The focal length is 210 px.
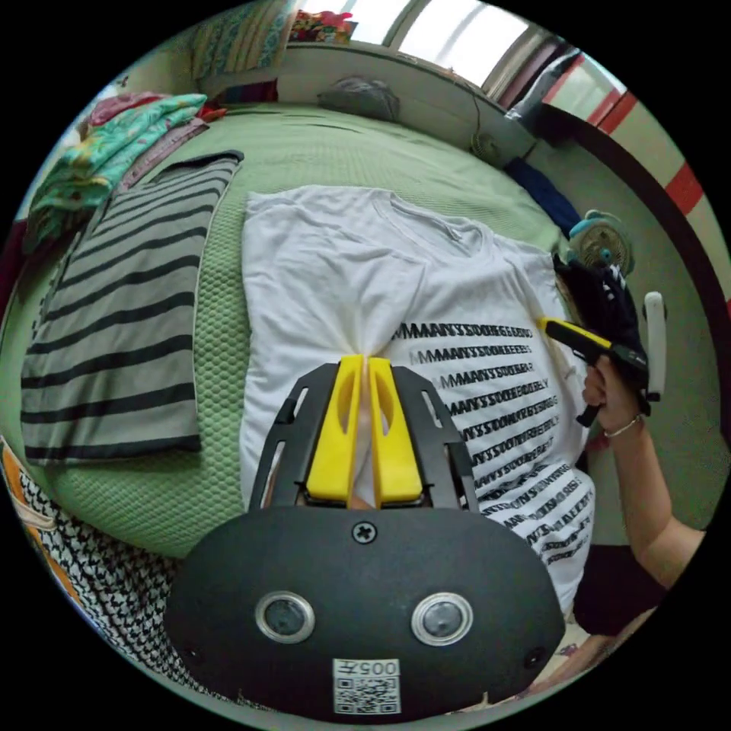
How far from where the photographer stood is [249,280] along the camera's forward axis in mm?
162

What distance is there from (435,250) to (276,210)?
0.205 metres

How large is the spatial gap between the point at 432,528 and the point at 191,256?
0.242 metres

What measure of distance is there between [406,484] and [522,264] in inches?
17.81

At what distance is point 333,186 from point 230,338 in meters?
0.250

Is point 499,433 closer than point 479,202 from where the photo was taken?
Yes

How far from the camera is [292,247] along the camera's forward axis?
0.183 meters

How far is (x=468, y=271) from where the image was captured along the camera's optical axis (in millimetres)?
254

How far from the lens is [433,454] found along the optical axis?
0.073 m

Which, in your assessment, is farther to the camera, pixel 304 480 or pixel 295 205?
pixel 295 205

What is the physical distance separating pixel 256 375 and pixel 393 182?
15.64 inches

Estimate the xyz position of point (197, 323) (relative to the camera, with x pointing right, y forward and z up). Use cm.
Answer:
(-14.2, 14.1, 3.9)

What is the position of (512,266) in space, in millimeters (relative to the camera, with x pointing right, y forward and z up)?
(252, 296, 182)

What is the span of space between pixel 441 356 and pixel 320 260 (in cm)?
15.2

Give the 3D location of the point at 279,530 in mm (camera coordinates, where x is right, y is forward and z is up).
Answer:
(-24, 45, -43)

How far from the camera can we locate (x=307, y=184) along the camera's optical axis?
0.745ft

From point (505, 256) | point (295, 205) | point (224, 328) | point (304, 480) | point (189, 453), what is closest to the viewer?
point (304, 480)

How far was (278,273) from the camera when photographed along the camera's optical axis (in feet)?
0.566

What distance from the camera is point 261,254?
6.71 inches

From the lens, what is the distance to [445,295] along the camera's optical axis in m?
0.226

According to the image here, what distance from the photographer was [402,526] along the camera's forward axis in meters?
0.048

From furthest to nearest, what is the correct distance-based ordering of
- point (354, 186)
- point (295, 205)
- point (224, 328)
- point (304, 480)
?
1. point (354, 186)
2. point (295, 205)
3. point (224, 328)
4. point (304, 480)

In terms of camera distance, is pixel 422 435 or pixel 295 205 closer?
pixel 422 435
